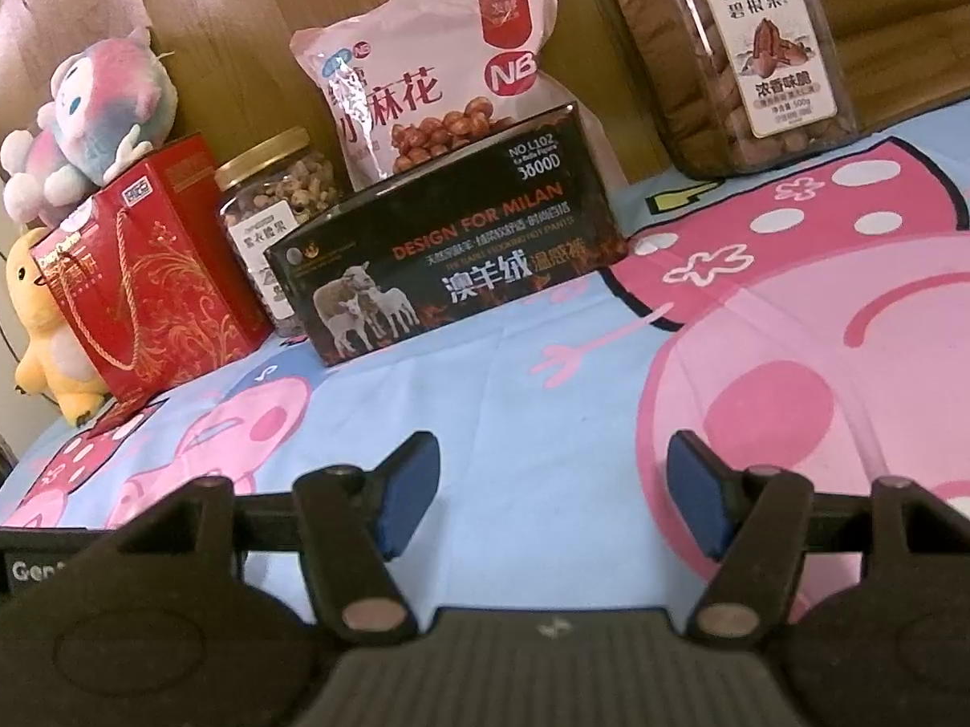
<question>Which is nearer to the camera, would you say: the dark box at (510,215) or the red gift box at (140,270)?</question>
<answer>The dark box.</answer>
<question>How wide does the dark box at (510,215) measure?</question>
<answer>About 0.086 metres.</answer>
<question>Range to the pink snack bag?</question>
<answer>About 0.425 metres.</answer>
